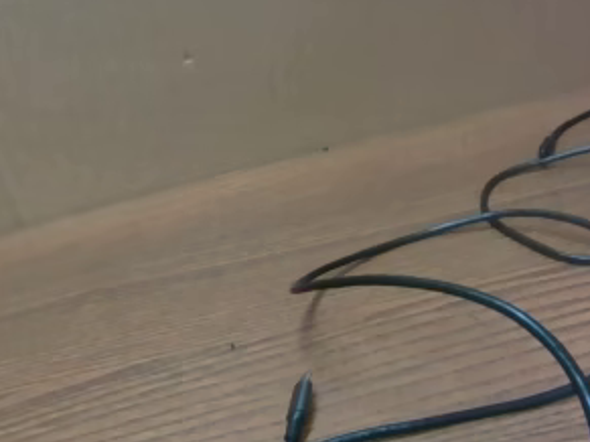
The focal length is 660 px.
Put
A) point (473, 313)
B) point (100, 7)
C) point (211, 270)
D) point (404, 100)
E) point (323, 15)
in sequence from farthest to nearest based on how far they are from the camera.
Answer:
point (404, 100)
point (323, 15)
point (100, 7)
point (211, 270)
point (473, 313)

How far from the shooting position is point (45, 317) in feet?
1.511

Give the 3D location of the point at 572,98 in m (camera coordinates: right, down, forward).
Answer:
(0.238, -0.106, 0.633)

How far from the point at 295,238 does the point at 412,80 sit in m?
0.212

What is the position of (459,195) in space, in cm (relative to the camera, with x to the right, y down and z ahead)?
(11.7, -1.8, 51.3)

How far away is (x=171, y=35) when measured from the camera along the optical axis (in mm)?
567

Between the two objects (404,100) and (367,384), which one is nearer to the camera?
(367,384)

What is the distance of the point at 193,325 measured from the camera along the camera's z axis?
42.3 centimetres

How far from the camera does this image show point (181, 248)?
0.519 metres

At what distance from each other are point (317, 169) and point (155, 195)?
0.506 feet

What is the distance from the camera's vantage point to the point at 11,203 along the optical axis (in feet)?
1.972

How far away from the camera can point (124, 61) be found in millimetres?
568

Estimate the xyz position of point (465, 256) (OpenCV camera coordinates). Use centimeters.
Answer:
(10.5, 2.3, 44.1)

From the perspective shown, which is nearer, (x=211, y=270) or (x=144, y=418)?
(x=144, y=418)

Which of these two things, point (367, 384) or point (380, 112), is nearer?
point (367, 384)

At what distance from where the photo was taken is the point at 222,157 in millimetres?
622

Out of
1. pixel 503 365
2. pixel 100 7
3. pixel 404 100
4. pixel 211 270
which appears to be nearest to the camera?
pixel 503 365

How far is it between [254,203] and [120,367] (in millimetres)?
214

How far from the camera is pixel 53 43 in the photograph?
55.0 cm

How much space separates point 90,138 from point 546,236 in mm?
383

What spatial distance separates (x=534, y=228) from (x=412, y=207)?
0.285ft

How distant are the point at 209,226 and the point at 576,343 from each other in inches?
11.32

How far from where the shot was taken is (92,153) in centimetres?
59.6
